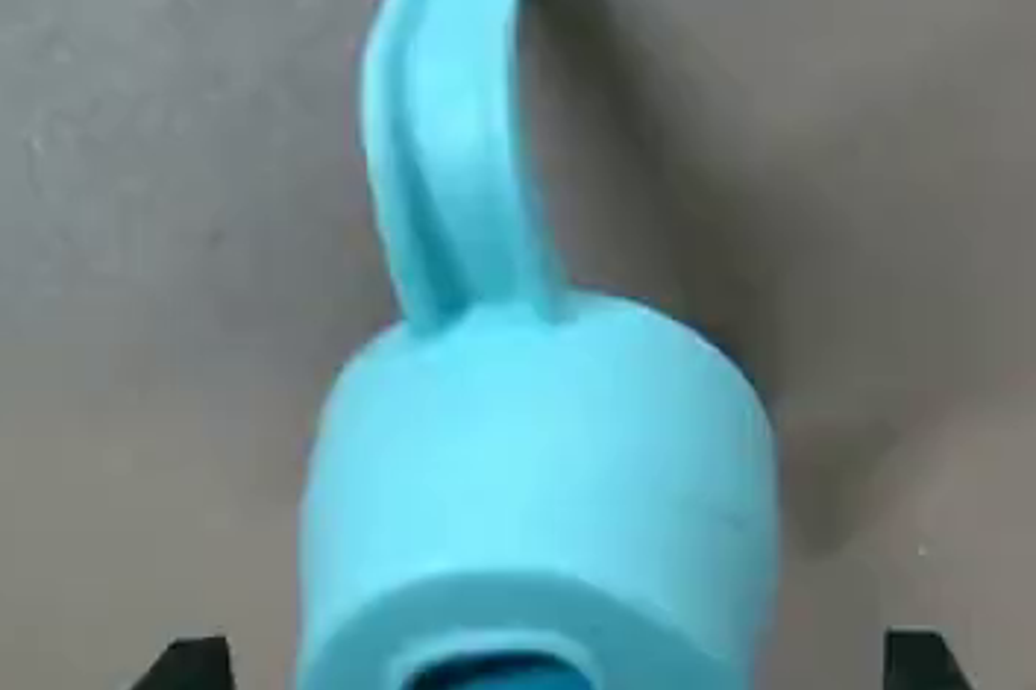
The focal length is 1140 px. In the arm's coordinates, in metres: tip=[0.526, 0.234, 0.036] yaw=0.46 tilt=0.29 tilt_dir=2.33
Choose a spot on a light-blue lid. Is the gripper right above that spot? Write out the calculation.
Light-blue lid: at (541, 556)
Going straight down, the gripper lands at: (566, 652)
Error right in the picture: about 0.003 m
Error up in the picture: about 0.017 m
Picture right, in the arm's axes = (cos(yaw), sin(yaw)) = (cos(0.46), sin(0.46)) = (0.896, 0.444)
Picture up, in the arm's axes = (-sin(yaw), cos(yaw)) = (-0.444, 0.896)
Move = error right * picture right + error up * picture up = 0.003 * (0.896, 0.444) + 0.017 * (-0.444, 0.896) = (-0.005, 0.017) m
Goal = tip + move = (0.526, 0.234) + (-0.005, 0.017) = (0.521, 0.251) m
Length of the move = sqrt((-0.005)^2 + 0.017^2) = 0.018 m
Lined up (within 0.02 m)? 0.018 < 0.02, so yes
